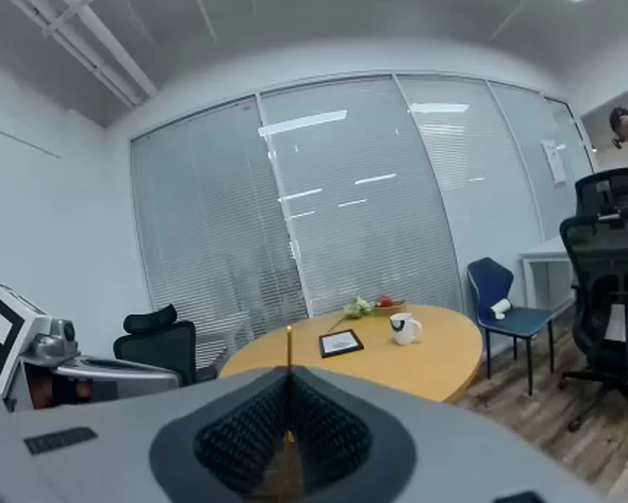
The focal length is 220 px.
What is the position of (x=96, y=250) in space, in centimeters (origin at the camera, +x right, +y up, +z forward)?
(-151.7, 2.6, 111.2)

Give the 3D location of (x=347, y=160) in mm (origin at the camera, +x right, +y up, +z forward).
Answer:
(232, 618, 1437)

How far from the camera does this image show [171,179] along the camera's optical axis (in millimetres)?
1355

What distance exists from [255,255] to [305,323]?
0.533 m

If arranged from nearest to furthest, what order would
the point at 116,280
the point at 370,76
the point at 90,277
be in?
the point at 90,277
the point at 116,280
the point at 370,76

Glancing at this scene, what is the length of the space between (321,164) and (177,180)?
40.29 inches

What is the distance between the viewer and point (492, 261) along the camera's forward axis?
1428 millimetres

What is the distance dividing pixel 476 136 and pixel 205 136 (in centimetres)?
214.5

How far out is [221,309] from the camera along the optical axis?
1.344 meters

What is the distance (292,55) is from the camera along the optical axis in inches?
56.96

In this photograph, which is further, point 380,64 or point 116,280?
point 380,64

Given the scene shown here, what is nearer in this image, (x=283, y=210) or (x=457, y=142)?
(x=283, y=210)

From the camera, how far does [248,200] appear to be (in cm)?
138.9

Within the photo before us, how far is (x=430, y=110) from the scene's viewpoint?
59.18 inches

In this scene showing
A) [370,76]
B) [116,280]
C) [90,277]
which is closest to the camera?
[90,277]

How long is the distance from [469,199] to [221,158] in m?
1.826

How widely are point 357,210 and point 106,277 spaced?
185.2cm

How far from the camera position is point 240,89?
1406 mm

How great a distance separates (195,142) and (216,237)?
74.3 centimetres

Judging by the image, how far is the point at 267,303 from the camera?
1.368 m

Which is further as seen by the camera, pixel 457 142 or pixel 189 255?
pixel 457 142

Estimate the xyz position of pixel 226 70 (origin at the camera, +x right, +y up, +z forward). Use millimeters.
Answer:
(-660, 1484, 1406)

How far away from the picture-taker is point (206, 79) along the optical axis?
54.82 inches
